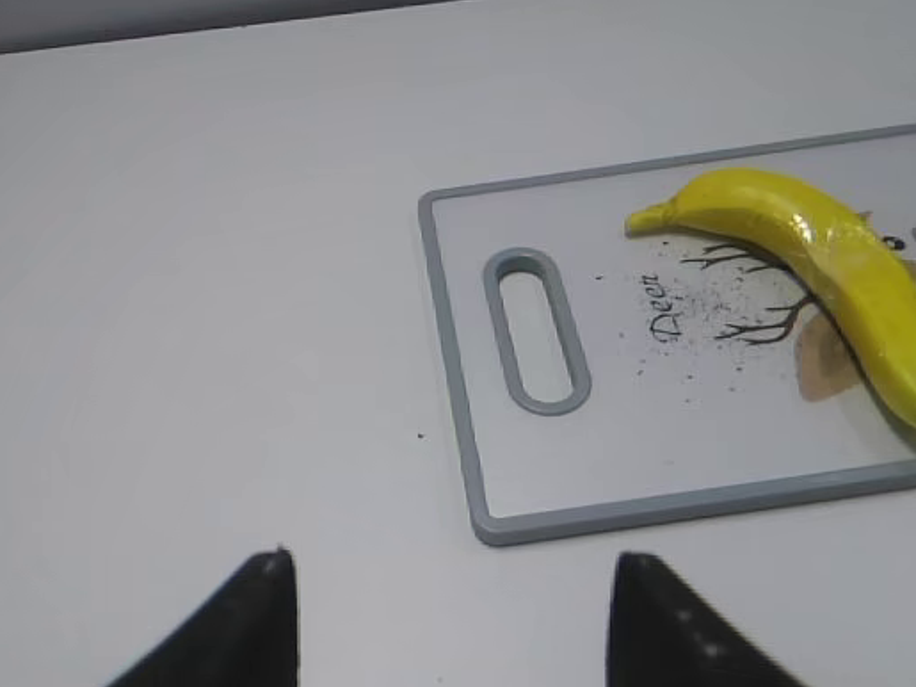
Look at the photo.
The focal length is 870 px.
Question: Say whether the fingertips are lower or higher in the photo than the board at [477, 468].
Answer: lower

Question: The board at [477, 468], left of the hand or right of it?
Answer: right

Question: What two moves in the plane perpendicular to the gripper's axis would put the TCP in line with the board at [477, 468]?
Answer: 0.014m to the right, then 0.100m down

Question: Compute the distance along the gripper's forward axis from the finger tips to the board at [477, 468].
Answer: approximately 0.254m

